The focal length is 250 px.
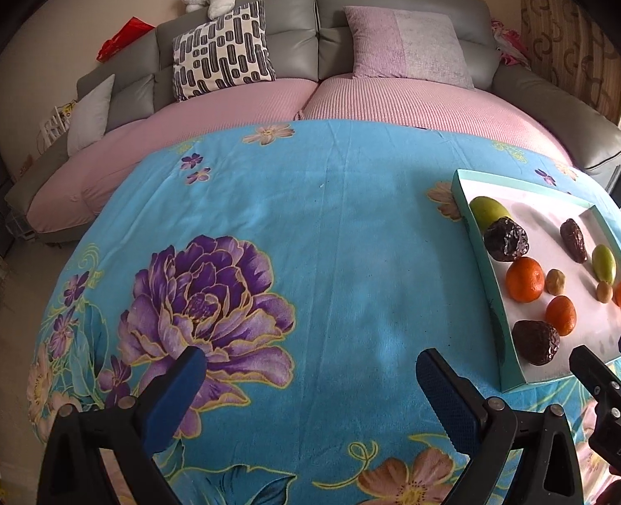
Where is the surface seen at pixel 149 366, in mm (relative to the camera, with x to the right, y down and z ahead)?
(-132, 90, 161)

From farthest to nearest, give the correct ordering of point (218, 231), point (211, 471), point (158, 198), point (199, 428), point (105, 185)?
point (105, 185)
point (158, 198)
point (218, 231)
point (199, 428)
point (211, 471)

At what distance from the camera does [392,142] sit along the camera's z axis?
0.34m

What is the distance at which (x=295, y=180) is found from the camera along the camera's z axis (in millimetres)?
293

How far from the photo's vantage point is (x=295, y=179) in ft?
0.97

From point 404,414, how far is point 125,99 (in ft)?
4.92

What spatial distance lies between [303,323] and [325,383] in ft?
0.15

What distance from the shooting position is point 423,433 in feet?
0.39

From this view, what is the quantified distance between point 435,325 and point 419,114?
1.464ft

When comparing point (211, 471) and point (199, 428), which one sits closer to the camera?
point (211, 471)

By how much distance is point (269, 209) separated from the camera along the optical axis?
0.868 ft

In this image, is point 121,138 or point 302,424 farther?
point 121,138

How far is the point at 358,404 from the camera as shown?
0.14 metres

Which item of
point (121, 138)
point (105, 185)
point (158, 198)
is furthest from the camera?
point (121, 138)

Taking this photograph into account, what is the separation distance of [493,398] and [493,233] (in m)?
0.14

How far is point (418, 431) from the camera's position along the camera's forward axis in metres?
0.12

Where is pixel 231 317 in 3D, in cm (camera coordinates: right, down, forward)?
(-6.2, 5.0, 18.5)

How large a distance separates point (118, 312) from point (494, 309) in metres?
0.34

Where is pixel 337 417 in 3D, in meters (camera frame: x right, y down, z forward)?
(0.017, 0.102, 0.133)

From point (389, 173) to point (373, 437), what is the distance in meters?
0.27

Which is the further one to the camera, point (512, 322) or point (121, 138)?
point (121, 138)

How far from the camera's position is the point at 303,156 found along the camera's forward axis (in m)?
0.33

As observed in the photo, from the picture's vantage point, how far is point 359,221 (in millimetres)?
239
